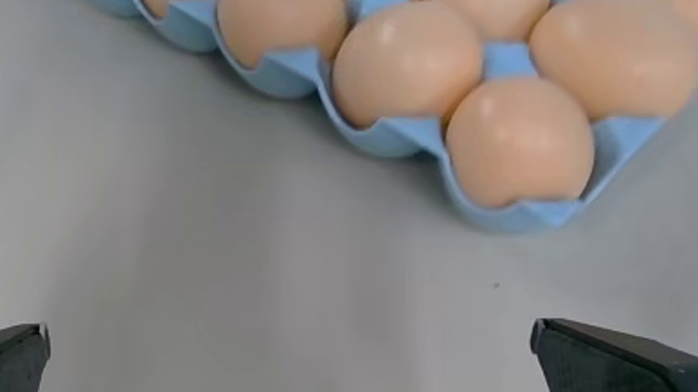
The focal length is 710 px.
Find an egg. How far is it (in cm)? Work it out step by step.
Pixel: (407, 63)
Opposite edges: (334, 70), (480, 53)
Span in pixels = √((480 - 334)² + (70 - 53)²) = 147 px
Physical span ≈ 4.4 cm
Distance from the camera = focal length · physical span / span in pixels = 710 · 4.4 / 147 = 21.3 cm
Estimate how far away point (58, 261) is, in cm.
21.7
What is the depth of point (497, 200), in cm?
19.7
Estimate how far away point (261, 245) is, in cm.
21.9
